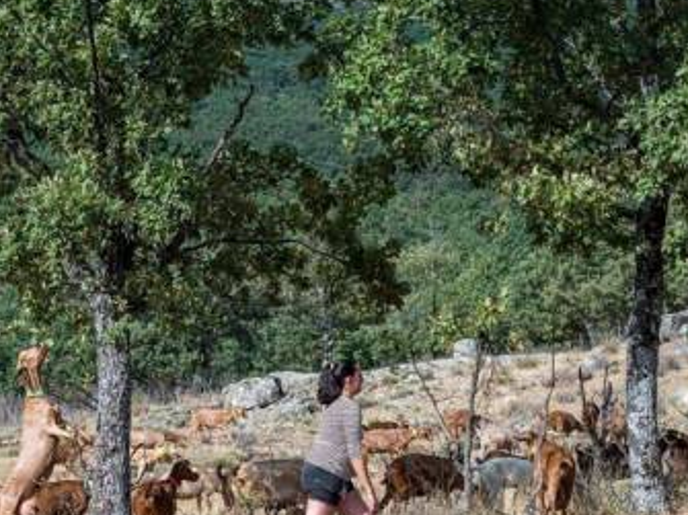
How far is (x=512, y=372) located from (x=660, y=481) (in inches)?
996

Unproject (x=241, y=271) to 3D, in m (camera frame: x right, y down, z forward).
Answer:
(-1.29, 0.18, 17.20)

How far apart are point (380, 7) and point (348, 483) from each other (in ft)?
23.5

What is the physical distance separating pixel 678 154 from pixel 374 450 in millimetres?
10687

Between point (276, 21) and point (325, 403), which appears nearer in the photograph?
point (325, 403)

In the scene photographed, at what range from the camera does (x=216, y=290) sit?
1716 cm

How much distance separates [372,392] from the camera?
1571 inches

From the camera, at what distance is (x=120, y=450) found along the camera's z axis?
1545 cm

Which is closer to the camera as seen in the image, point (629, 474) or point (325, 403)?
point (325, 403)

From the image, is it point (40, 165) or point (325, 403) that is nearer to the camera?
point (325, 403)

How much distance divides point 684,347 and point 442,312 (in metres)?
27.4

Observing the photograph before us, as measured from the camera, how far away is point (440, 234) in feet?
257

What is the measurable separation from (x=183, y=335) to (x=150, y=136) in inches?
91.7

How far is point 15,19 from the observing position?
1514 cm

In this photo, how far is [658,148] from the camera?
1503cm

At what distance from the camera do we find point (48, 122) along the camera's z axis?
15.4 metres

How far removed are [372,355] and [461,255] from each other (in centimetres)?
775

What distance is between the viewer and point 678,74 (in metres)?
15.0

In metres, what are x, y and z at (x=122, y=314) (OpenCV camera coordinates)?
(-2.53, 0.65, 15.50)

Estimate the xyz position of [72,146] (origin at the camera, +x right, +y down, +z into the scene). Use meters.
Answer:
(-3.09, -1.27, 15.55)

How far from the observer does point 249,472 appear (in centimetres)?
1753
